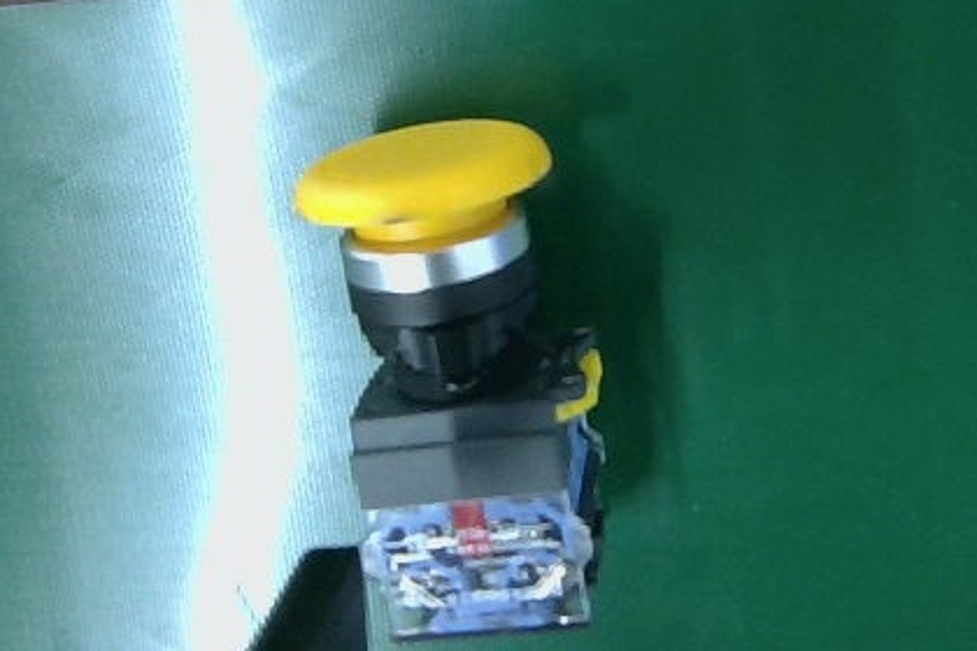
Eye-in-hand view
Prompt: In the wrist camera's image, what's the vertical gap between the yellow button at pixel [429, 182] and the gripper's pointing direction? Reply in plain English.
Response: Around 2.2 inches up, I think.

